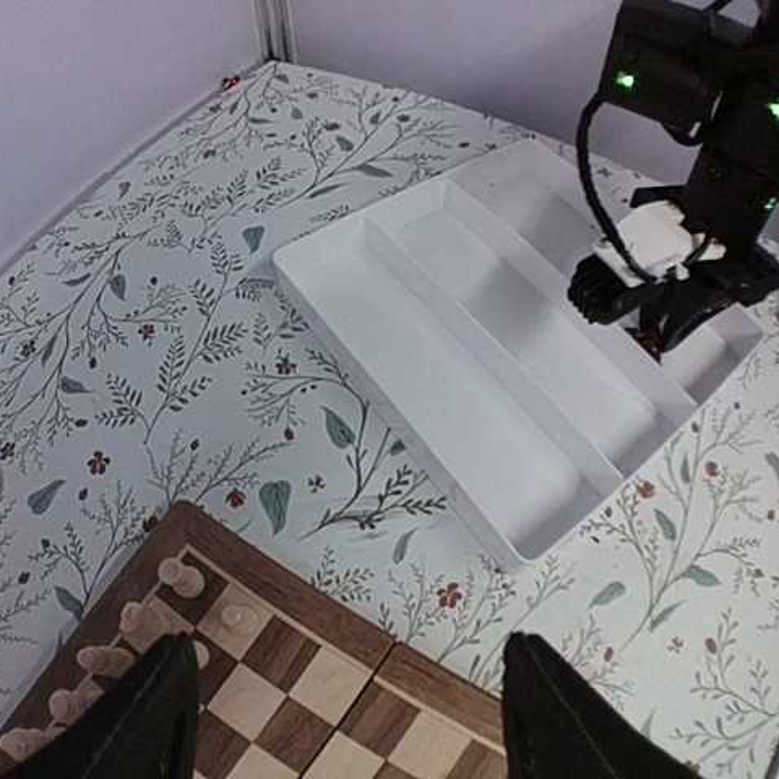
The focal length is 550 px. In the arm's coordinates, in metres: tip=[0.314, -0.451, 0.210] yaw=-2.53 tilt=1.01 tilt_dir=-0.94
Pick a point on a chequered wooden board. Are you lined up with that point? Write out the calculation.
Chequered wooden board: at (314, 697)
Spot straight below the gripper: (361, 682)
Offset right in the image ≈ -0.024 m
Offset up in the image ≈ -0.008 m
Image right, in the arm's axes = (cos(yaw), sin(yaw)) = (cos(-2.53), sin(-2.53)) = (-0.819, -0.574)
Image up, in the arm's axes = (-sin(yaw), cos(yaw)) = (0.574, -0.819)
Move = offset right × image right + offset up × image up = -0.024 × (-0.819, -0.574) + (-0.008) × (0.574, -0.819) = (0.015, 0.020) m
Goal = tip + move = (0.314, -0.451) + (0.015, 0.020) = (0.329, -0.431) m
Length of the move = √(0.015² + 0.020²) = 0.025 m
Lined up (within 0.02 m)? 0.025 ≥ 0.02, so no
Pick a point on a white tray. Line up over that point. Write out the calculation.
White tray: at (526, 406)
Spot straight below the gripper: (361, 682)
Offset right in the image ≈ 0.105 m
Offset up in the image ≈ 0.162 m
Image right, in the arm's axes = (cos(yaw), sin(yaw)) = (cos(-2.53), sin(-2.53)) = (-0.819, -0.574)
Image up, in the arm's axes = (-sin(yaw), cos(yaw)) = (0.574, -0.819)
Move = offset right × image right + offset up × image up = 0.105 × (-0.819, -0.574) + 0.162 × (0.574, -0.819) = (0.007, -0.193) m
Goal = tip + move = (0.314, -0.451) + (0.007, -0.193) = (0.321, -0.644) m
Length of the move = √(0.007² + (-0.193)²) = 0.193 m
Already lined up (within 0.02 m)? 0.193 ≥ 0.02, so no
